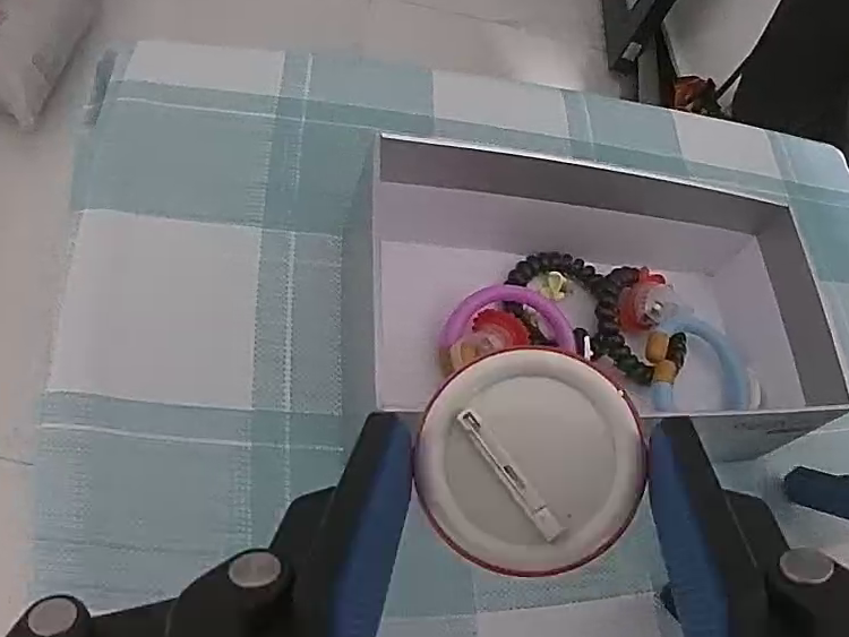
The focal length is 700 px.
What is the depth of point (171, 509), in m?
0.194
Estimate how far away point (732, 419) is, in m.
0.225
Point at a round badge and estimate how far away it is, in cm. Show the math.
Pixel: (529, 463)
Edges: (530, 349), (530, 575)
Span in pixels = 575 − 349 = 226 px
Actual span ≈ 4.1 cm
Distance = focal length × actual span / span in pixels = 700 × 4.1 / 226 = 12.7 cm
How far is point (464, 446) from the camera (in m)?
0.120
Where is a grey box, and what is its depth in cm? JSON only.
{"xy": [442, 217], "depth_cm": 26.7}
